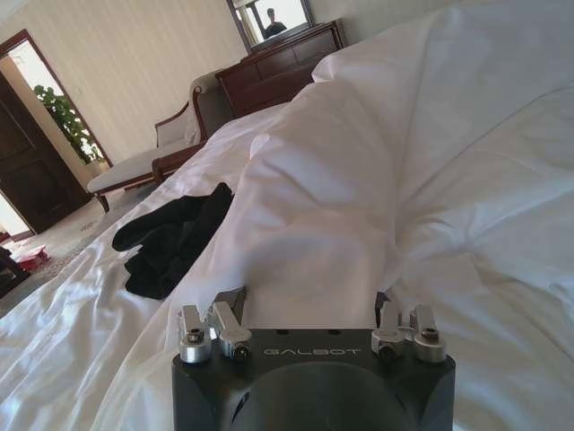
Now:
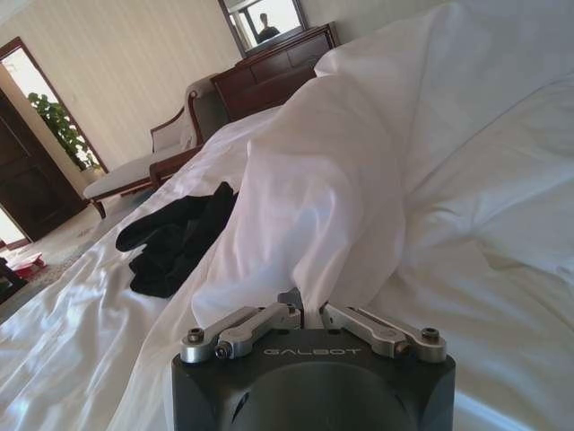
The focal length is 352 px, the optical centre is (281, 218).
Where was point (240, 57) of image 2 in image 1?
[246, 53]
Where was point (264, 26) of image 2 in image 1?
[270, 21]
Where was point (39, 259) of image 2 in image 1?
[42, 252]
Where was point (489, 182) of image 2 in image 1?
[484, 194]
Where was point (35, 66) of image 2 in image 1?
[41, 59]
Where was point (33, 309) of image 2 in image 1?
[30, 305]
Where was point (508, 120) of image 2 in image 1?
[507, 130]
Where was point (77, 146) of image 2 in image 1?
[82, 139]
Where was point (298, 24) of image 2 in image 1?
[304, 20]
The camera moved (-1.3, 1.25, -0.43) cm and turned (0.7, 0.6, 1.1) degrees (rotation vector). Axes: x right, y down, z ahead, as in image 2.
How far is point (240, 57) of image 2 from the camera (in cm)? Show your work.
Match in image 1: (246, 53)
Lens distortion: small
With the camera's turn undone = (246, 53) rotated by (-0.7, -0.6, -1.1) degrees = (239, 59)
Shift in y = 59 - 57 = 2 px, too small to triangulate
Depth by eye ~ 351.5 cm
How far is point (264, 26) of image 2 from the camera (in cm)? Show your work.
Match in image 1: (270, 21)
Lens distortion: small
With the camera's turn undone = (270, 21) rotated by (-0.7, -0.6, -1.1) degrees = (263, 27)
Shift in x = 263 - 264 = -1 px, too small to triangulate
Depth by eye ~ 330.3 cm
